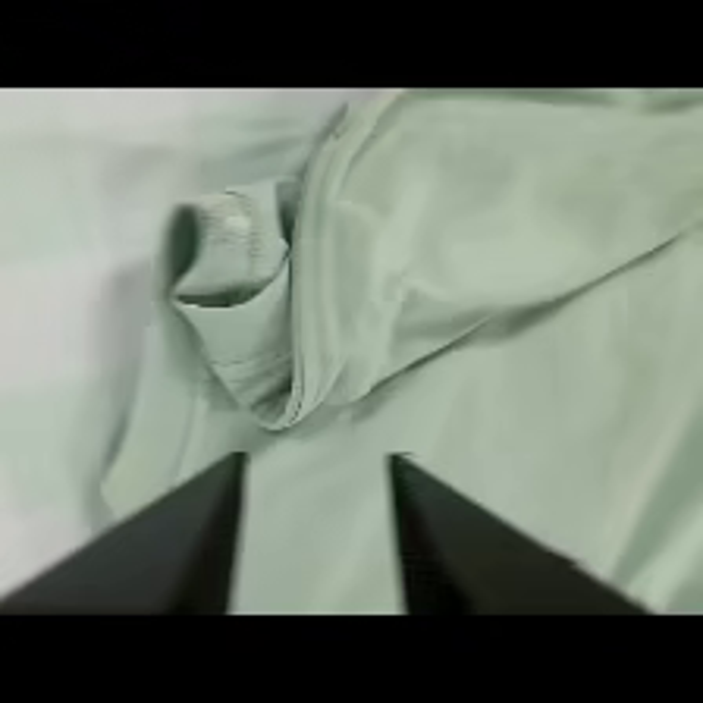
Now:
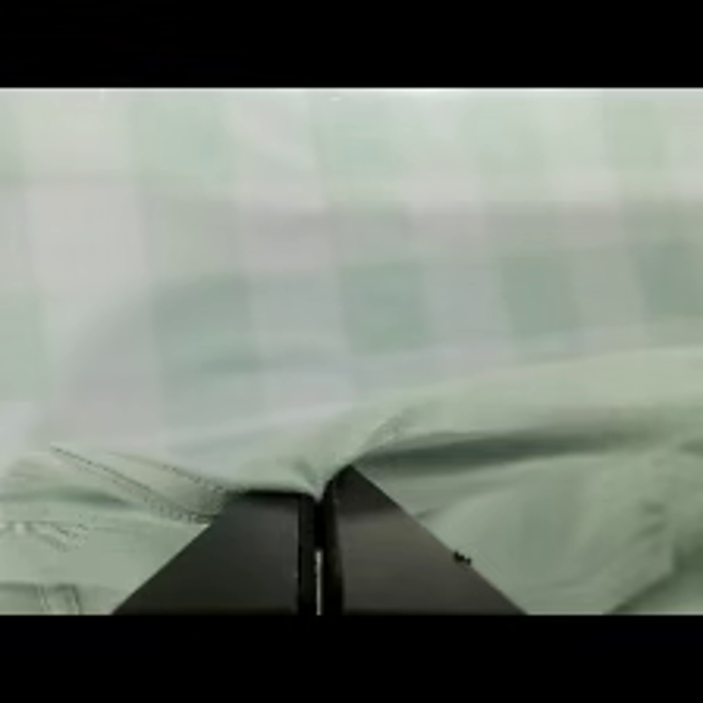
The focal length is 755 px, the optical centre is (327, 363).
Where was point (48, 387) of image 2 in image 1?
out of view
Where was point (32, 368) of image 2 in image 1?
out of view
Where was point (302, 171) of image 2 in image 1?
out of view
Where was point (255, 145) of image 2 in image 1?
out of view
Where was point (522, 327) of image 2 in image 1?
out of view
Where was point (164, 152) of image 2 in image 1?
out of view
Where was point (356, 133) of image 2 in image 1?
out of view
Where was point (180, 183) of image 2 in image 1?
out of view
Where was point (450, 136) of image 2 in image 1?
out of view
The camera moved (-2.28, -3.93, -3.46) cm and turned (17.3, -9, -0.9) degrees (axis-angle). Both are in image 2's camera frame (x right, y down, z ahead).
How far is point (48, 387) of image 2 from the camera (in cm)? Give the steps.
Match in image 1: out of view, so can't triangulate
Estimated depth ≈ 26.8 cm
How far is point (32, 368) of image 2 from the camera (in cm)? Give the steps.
Match in image 1: out of view, so can't triangulate
Estimated depth ≈ 26.8 cm
